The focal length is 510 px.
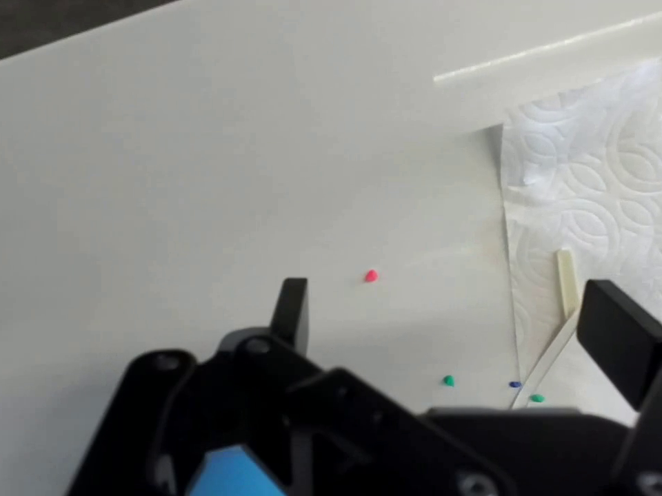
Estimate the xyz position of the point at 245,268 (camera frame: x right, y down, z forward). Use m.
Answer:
(-0.052, 0.012, 0.310)

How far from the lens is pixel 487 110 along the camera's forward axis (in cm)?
26.6

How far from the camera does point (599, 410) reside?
0.33 metres

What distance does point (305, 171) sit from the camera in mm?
285

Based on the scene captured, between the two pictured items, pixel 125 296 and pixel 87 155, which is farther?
pixel 125 296

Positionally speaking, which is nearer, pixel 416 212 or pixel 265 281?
pixel 416 212

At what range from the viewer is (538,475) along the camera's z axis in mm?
79

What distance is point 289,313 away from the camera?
0.435 feet

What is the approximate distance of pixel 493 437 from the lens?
0.09 m

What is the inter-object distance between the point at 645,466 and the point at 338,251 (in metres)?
0.24

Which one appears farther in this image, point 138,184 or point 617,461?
point 138,184

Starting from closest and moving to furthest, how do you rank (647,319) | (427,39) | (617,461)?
(617,461), (647,319), (427,39)

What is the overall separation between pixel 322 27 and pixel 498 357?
224 millimetres

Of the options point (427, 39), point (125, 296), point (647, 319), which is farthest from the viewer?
point (125, 296)

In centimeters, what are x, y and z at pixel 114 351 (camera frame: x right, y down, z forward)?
(-14.4, 6.9, 34.1)

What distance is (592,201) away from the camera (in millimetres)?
278

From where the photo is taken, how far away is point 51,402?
0.36 metres

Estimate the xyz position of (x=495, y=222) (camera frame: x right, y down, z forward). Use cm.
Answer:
(9.4, -1.5, 28.7)

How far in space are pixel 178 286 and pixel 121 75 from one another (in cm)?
12.6

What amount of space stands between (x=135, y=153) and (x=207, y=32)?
7.9 cm

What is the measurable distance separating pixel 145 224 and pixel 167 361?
0.701 feet

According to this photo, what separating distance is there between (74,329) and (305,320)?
252 mm

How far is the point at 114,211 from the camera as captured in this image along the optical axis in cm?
30.1
